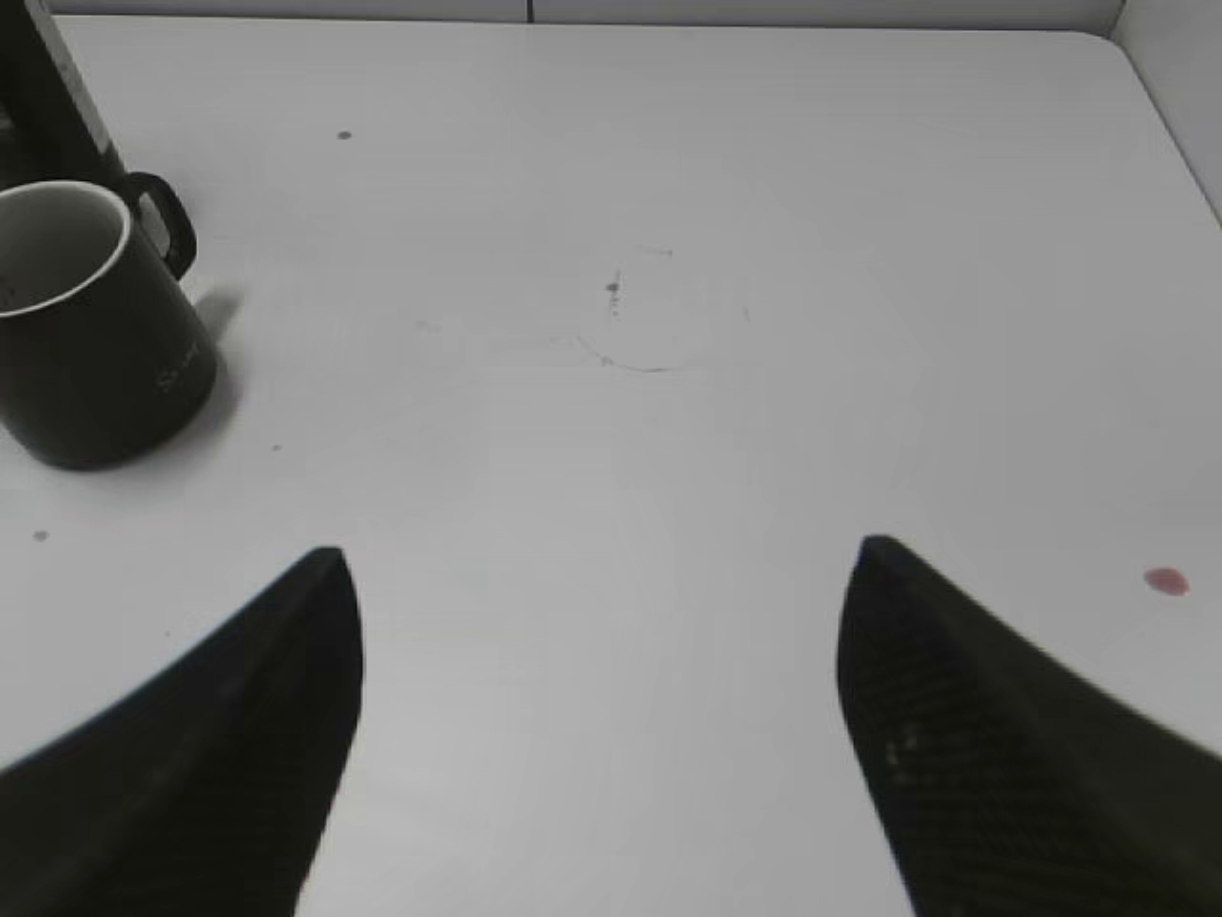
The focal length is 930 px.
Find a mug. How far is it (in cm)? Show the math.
Pixel: (107, 358)
Edges: (108, 190), (108, 463)
Size in pixels = 463 - 190 = 273 px
True size ≈ 11.2 cm
Depth = focal length · true size / size in pixels = 930 · 11.2 / 273 = 38.2 cm
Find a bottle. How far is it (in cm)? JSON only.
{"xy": [52, 132], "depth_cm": 44.1}
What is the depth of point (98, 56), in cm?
61.3
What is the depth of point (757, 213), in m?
0.504
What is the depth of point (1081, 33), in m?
0.608
